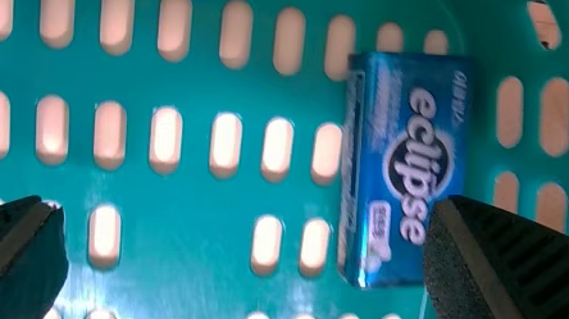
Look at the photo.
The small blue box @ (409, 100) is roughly 39 mm across.
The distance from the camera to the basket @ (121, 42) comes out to 161 mm.
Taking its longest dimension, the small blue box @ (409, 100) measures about 75 mm.
